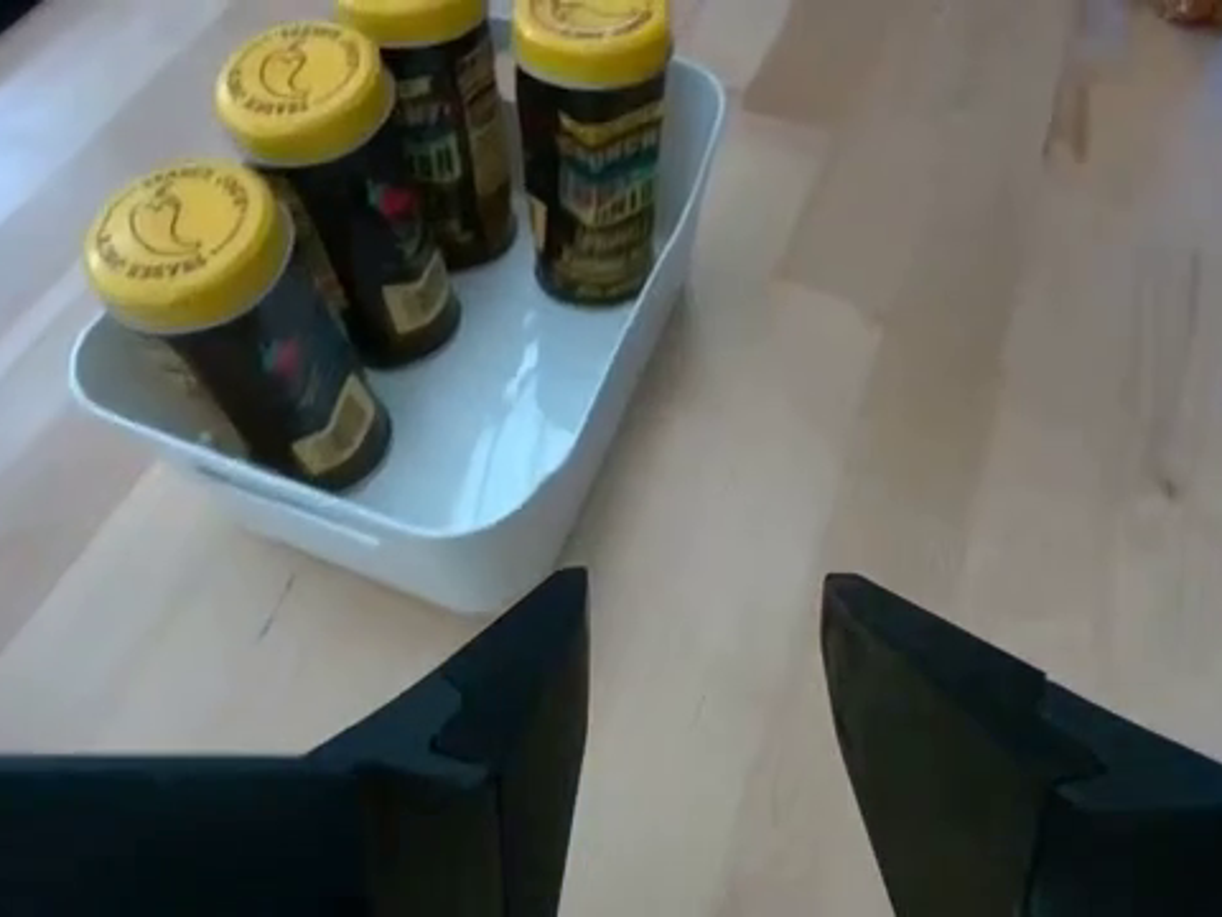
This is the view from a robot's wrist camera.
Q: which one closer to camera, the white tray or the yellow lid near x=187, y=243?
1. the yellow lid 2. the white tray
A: 1
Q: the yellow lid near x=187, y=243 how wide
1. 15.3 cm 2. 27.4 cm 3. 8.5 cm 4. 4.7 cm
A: 4
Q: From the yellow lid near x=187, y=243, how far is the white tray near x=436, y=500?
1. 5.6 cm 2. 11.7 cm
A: 2
